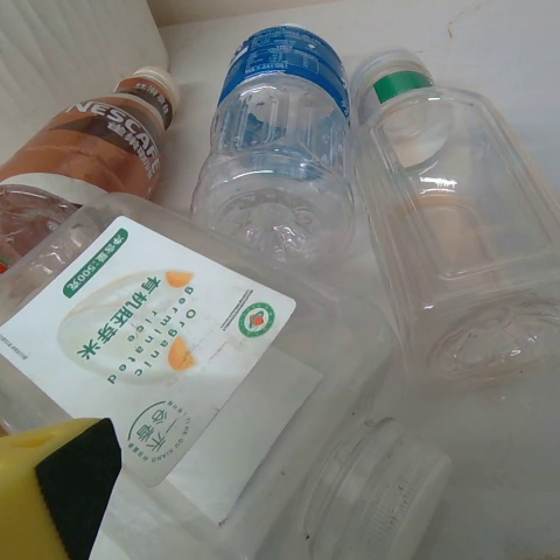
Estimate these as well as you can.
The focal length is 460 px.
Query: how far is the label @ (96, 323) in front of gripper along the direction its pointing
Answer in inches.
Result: 1.5 inches
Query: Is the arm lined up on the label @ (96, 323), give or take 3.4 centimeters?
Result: No
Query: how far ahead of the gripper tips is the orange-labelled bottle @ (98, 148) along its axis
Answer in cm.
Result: 12.4 centimeters
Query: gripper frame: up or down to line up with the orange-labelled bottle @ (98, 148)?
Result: Up
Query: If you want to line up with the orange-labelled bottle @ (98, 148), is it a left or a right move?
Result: Left
